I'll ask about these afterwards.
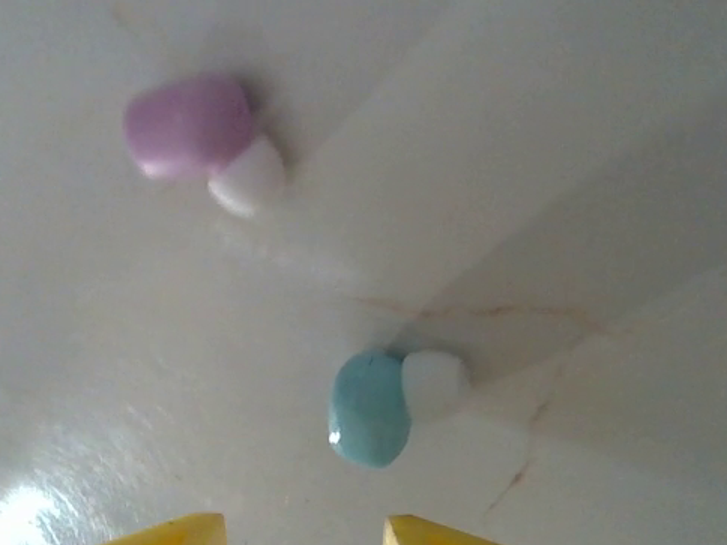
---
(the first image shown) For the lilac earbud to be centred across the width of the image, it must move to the right.
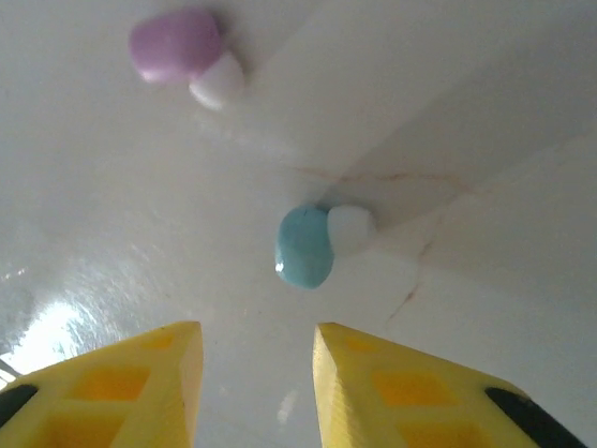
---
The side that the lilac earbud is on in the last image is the left.
